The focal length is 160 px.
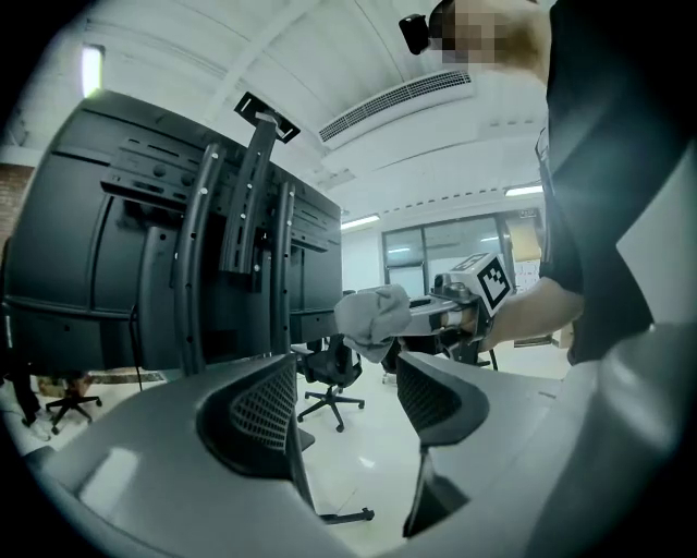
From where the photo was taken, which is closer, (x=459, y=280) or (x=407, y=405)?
(x=407, y=405)

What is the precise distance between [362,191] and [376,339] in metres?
3.059

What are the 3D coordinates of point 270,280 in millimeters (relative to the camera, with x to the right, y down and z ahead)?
(-201, 10, 402)

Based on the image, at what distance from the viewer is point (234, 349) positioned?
0.359 m

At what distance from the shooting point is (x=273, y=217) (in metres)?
0.428

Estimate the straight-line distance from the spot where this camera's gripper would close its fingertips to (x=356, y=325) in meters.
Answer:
0.084

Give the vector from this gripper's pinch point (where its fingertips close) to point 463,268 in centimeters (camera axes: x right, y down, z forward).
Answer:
(15.4, -6.5, 9.5)

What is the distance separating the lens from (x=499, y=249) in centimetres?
274.2

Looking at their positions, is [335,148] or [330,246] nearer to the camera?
[330,246]

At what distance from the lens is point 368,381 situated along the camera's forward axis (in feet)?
6.615

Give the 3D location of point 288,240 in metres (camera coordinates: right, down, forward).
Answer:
(-0.161, -0.098, 0.419)

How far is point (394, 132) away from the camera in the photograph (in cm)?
122.1

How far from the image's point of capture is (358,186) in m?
2.636

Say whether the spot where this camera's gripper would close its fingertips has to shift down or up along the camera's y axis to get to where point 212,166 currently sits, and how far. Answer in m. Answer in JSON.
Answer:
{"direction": "up", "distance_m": 0.288}

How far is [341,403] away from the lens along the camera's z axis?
4.985 ft

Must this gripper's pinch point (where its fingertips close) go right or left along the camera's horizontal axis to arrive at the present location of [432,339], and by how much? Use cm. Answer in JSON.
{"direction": "right", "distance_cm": 11.3}

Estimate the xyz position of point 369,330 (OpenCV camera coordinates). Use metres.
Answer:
(0.025, 0.064, 0.189)

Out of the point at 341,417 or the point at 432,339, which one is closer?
the point at 432,339

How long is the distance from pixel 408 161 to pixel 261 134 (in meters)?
1.923

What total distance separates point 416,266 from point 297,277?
11.599ft

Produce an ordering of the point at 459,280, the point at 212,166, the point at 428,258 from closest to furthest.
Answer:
the point at 459,280, the point at 212,166, the point at 428,258

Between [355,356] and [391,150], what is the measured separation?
2.084 m

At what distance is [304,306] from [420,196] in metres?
3.316

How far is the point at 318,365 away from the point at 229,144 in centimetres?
147.3

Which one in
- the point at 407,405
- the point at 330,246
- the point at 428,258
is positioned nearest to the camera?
the point at 407,405

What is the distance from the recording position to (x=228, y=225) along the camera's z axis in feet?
1.065

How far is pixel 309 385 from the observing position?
6.171 feet
